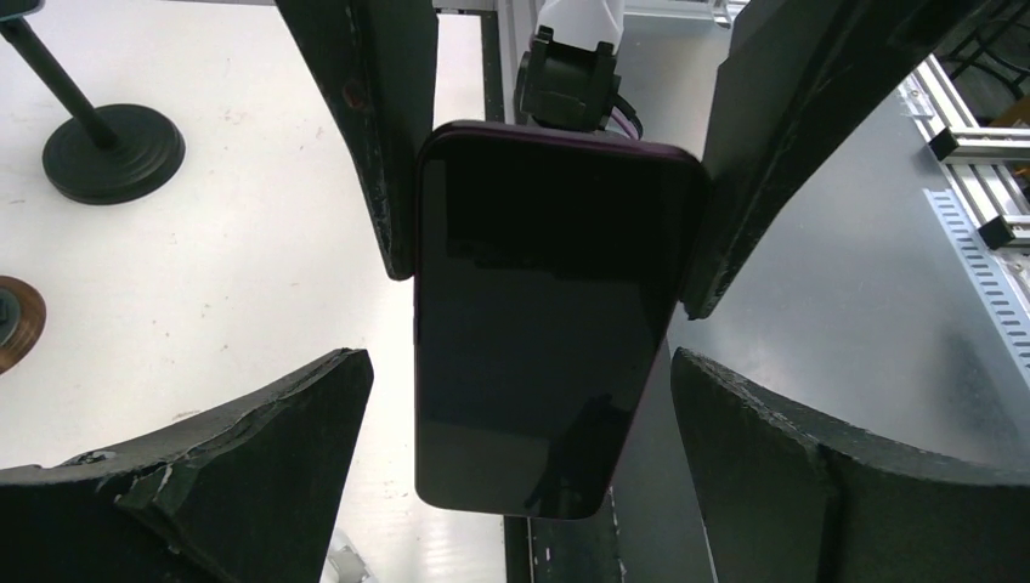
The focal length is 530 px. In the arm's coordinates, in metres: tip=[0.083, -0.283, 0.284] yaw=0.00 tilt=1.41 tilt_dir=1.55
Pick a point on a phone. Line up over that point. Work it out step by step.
Phone: at (541, 316)
Going straight down, the gripper lands at: (515, 367)
Error right in the image ~ 0.005 m
Error up in the image ~ 0.010 m
Image right, in the arm's axes = (cos(yaw), sin(yaw)) = (cos(0.00), sin(0.00)) = (1.000, 0.000)
Image up, in the arm's axes = (-sin(yaw), cos(yaw)) = (0.000, 1.000)
Move = error right * image right + error up * image up = 0.005 * (1.000, 0.000) + 0.010 * (0.000, 1.000) = (0.005, 0.010) m
Target = tip + move = (0.083, -0.283) + (0.005, 0.010) = (0.088, -0.273) m
Distance to move = sqrt(0.005**2 + 0.010**2) = 0.011 m
Lined up to begin with (within 0.02 m)? 0.011 < 0.02, so yes
